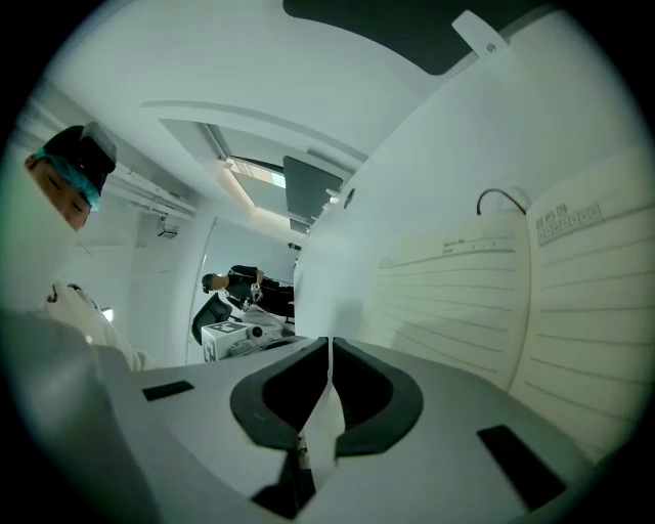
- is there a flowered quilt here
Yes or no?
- No
- Point to a page, then give the depth in metres.
- (450, 297), 0.082 m
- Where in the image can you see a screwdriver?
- I can't spot any screwdriver.
- From the camera's point of view, which is nearer: the spot at pixel (198, 221) or the spot at pixel (260, 189)? Tell me briefly.
- The spot at pixel (260, 189) is closest.
